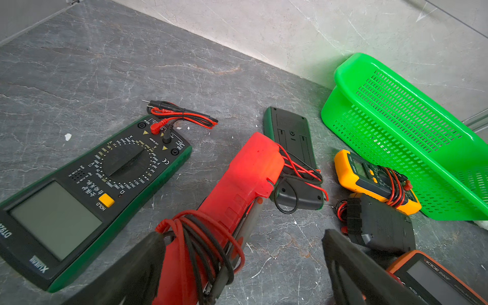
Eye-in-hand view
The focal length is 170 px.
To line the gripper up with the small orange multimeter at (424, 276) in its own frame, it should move 0.216 m right and 0.135 m down.
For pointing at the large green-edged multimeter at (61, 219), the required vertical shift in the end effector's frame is down.
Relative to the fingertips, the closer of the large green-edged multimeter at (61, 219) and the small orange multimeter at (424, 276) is the large green-edged multimeter.
